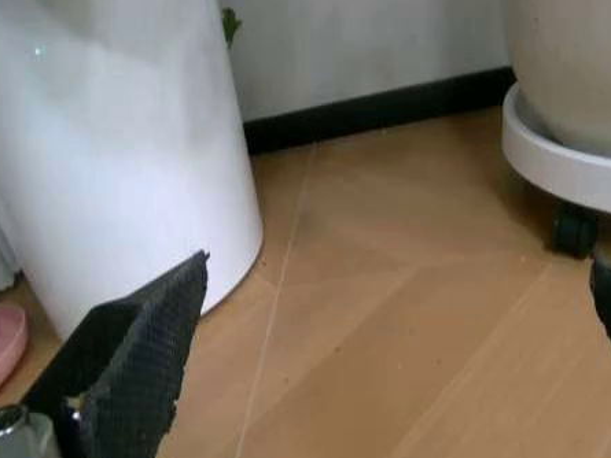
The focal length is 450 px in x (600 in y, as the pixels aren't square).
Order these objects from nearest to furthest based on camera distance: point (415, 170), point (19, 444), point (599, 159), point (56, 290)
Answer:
point (19, 444), point (599, 159), point (56, 290), point (415, 170)

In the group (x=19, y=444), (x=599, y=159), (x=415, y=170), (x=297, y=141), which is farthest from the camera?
(x=297, y=141)

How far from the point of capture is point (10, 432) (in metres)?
0.068

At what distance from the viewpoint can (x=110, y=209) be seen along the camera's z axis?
21.87 inches

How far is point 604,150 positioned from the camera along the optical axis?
486 millimetres

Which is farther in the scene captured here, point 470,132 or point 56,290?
point 470,132

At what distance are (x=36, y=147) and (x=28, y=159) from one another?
1.8 centimetres

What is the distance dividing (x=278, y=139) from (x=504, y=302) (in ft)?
2.088

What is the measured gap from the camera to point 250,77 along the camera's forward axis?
1000 millimetres

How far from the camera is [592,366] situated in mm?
416

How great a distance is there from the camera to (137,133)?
0.542 meters

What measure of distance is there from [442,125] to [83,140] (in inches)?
26.59

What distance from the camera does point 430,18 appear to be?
0.906m

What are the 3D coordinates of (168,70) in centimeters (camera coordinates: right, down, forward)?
(-15.9, -13.9, 54.7)

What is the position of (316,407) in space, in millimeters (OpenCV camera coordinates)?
(13, 145, 475)

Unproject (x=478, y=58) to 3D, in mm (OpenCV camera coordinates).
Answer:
(365, -270, 917)

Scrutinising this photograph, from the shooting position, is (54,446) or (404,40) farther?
(404,40)

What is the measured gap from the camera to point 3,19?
474mm

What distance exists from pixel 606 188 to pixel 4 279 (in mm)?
961

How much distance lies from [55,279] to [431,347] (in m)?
0.479

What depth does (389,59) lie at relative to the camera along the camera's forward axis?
3.112 ft

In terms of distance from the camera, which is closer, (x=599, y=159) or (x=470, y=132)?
(x=599, y=159)

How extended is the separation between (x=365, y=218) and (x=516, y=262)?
25.3 cm
